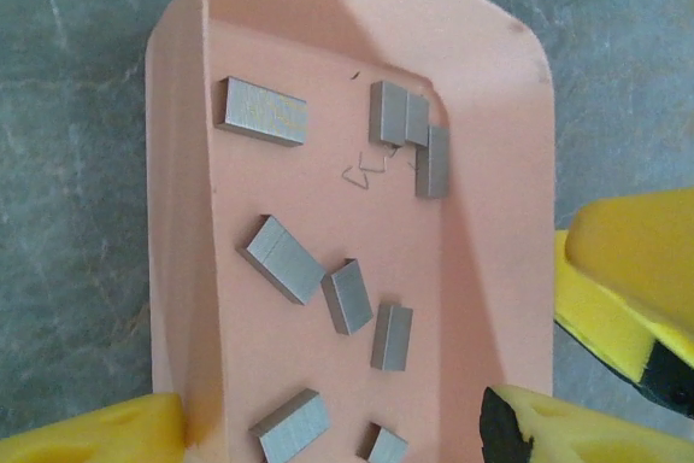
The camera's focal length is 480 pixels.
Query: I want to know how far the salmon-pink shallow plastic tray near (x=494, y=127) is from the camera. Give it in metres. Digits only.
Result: 0.171
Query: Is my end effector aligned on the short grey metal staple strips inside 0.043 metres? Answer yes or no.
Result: Yes.
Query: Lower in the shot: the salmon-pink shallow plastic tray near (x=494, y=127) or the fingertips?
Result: The fingertips.
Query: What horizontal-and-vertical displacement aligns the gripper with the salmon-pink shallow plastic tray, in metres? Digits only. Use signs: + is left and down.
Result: [-0.056, -0.033]
